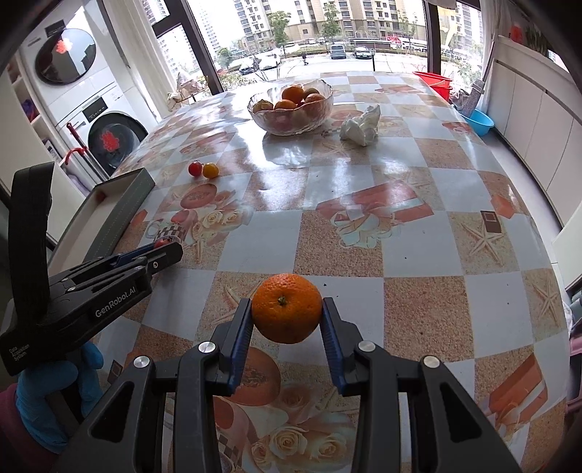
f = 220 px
1. Suppose you list the objects from nearest to farthest relative to the camera. Is the white tissue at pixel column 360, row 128 listed earlier than the large orange at pixel column 286, row 302?
No
2. If a function returns true when its first argument is nearer the camera, does `check(the white tissue, the large orange at pixel column 286, row 302)` return true?
No
